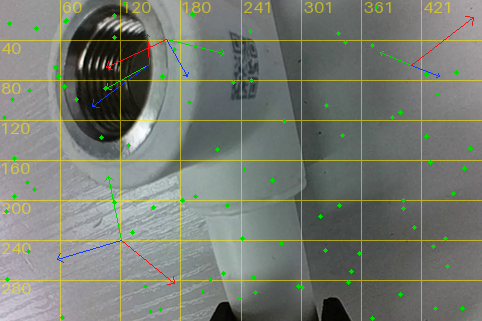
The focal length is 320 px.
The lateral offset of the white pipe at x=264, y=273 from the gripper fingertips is 0.6 cm left.
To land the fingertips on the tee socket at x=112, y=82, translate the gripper 3.5 cm left, 7.5 cm up and 0.5 cm back.
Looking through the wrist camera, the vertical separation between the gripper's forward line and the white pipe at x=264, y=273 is 2.4 cm up.
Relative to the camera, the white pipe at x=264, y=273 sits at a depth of 8.0 cm.
